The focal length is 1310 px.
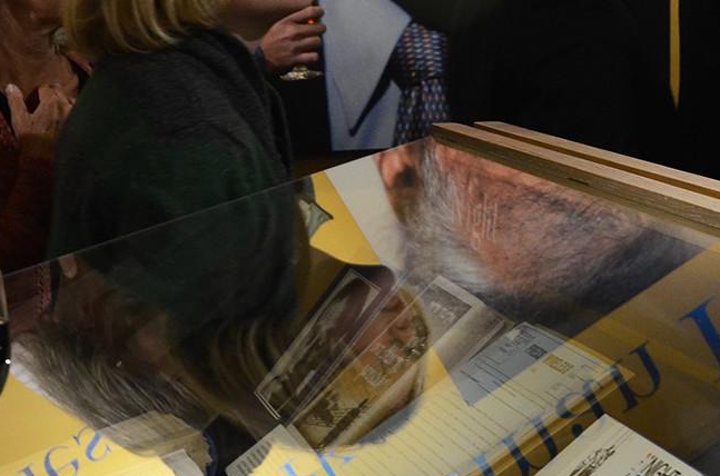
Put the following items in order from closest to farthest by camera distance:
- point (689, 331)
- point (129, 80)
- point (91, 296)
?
1. point (689, 331)
2. point (91, 296)
3. point (129, 80)

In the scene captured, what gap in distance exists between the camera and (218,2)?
221 centimetres

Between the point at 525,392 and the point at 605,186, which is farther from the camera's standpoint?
the point at 605,186

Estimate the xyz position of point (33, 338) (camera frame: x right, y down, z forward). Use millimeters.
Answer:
(-352, 109, 1417)

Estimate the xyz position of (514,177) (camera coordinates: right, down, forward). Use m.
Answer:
(0.20, -0.08, 1.71)

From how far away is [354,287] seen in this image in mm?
1519

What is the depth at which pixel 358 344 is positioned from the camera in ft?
4.67

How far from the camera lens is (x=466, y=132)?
2.02 metres

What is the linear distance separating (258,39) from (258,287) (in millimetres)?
1103

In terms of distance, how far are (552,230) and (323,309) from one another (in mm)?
277

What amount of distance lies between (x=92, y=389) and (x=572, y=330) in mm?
510

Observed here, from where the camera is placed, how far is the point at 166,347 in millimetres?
1441

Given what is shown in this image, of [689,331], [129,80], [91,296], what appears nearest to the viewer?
[689,331]

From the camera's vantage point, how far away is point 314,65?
4122 millimetres

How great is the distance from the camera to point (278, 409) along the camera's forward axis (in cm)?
135

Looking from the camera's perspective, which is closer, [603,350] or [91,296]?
[603,350]

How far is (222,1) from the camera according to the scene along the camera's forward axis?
2213 mm

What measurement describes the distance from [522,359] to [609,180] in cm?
31

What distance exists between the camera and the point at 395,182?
5.95 ft

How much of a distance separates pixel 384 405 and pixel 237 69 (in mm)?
984

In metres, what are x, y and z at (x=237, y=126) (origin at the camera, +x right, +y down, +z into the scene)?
(-0.19, -0.18, 2.08)

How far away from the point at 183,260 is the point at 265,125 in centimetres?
68
